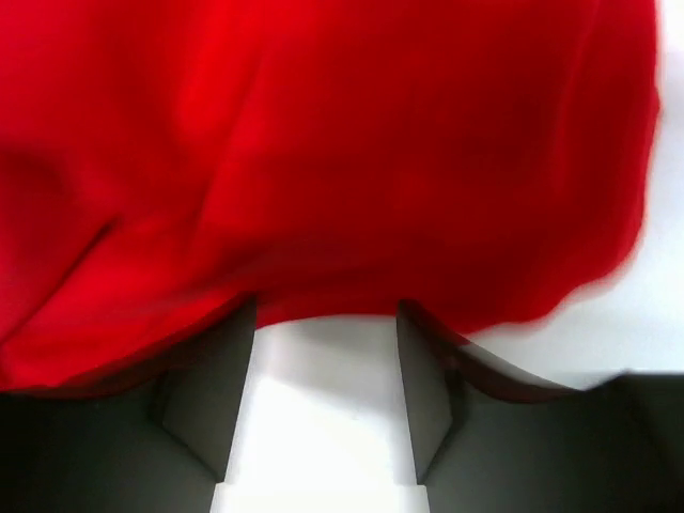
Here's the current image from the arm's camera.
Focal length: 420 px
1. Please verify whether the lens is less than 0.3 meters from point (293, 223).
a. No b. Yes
b
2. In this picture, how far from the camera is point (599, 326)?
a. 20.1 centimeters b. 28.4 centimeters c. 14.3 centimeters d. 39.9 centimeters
c
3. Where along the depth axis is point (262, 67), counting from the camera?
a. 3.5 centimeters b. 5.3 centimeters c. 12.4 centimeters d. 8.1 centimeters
c
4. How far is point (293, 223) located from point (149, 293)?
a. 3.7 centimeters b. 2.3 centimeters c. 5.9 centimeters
c
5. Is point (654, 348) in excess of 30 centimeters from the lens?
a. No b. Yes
a
